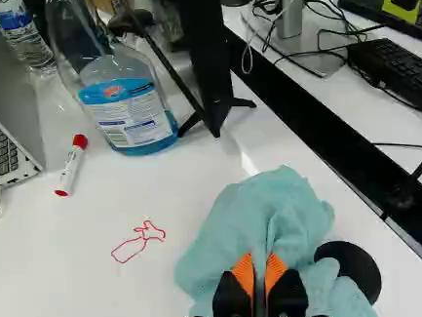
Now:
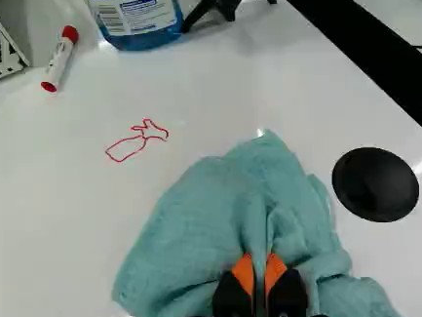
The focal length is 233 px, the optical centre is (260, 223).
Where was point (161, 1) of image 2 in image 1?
[158, 122]
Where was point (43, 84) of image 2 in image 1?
[56, 191]
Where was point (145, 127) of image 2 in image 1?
[145, 228]
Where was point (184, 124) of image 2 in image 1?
[179, 224]
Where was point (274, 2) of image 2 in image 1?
[254, 106]
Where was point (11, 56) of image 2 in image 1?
[26, 163]
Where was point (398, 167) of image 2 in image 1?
[363, 258]
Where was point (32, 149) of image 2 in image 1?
[46, 252]
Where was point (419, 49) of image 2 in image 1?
[377, 146]
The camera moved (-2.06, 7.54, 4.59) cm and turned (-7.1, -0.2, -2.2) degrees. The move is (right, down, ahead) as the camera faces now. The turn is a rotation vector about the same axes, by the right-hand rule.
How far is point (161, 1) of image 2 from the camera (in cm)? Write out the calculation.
Match in image 1: (158, 122)
Lens distortion: too large to triangulate
Estimated depth ~ 28.4 cm
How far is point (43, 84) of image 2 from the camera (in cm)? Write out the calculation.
Match in image 1: (56, 191)
Lens distortion: too large to triangulate
Estimated depth ~ 28.8 cm
